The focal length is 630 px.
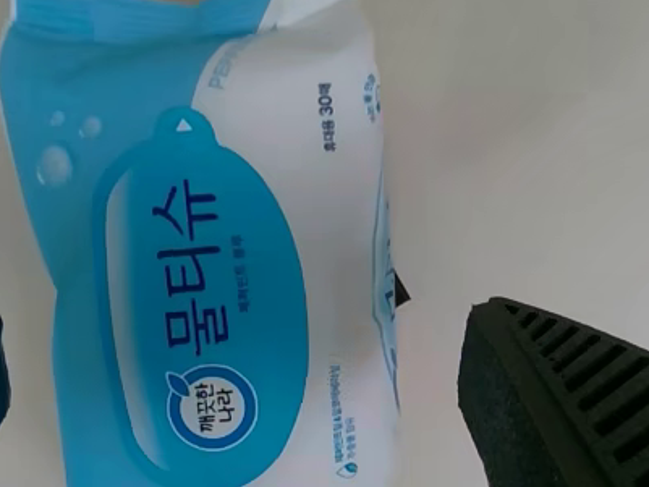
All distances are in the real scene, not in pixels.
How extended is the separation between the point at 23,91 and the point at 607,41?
0.150 m

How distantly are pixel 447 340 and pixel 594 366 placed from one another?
94 millimetres

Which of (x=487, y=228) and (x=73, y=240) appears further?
(x=487, y=228)

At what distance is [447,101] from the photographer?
178mm

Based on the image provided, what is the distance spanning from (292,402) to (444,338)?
7.2 cm

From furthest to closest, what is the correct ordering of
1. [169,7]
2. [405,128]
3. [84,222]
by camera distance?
[405,128] → [169,7] → [84,222]

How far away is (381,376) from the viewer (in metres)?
0.138

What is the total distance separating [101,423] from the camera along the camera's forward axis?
129mm

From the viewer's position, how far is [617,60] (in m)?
0.180

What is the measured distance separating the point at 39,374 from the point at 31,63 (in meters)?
0.097

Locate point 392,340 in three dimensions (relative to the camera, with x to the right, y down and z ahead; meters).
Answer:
(0.015, 0.022, 0.141)

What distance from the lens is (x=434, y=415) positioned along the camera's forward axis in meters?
0.193

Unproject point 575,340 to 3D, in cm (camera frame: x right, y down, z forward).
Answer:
(3.9, 1.5, 10.2)

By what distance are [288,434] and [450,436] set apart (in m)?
0.079

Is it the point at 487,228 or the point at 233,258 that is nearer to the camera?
the point at 233,258

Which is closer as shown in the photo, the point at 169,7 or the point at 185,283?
the point at 185,283

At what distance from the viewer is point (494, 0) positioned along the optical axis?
0.175m

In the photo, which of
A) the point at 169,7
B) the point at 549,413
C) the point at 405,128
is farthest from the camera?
the point at 405,128

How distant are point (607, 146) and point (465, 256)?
5.0 cm

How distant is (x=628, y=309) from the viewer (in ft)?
0.632

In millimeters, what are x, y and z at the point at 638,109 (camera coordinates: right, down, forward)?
(87, -37, 183)

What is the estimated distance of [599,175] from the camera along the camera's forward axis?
18.5cm

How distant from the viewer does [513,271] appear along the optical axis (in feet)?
0.616
